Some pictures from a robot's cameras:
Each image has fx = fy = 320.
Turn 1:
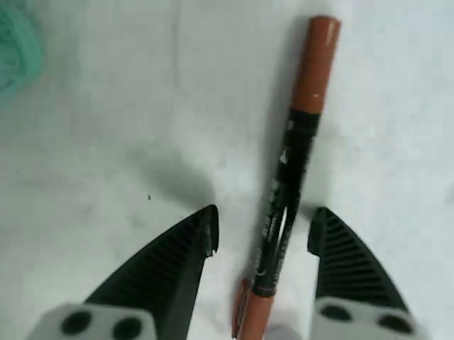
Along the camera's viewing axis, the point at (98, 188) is 12 cm out.
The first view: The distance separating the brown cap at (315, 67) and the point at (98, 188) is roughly 9 cm.
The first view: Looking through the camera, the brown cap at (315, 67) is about 9 cm away.
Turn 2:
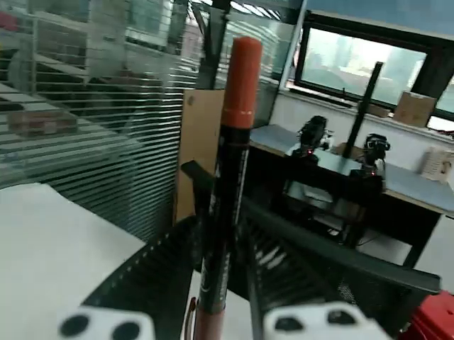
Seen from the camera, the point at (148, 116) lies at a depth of 106 cm.
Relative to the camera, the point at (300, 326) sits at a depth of 8 cm.
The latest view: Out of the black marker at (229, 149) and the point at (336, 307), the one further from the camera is the black marker at (229, 149).
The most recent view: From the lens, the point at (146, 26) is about 94 cm away.
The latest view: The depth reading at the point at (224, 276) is 14 cm.
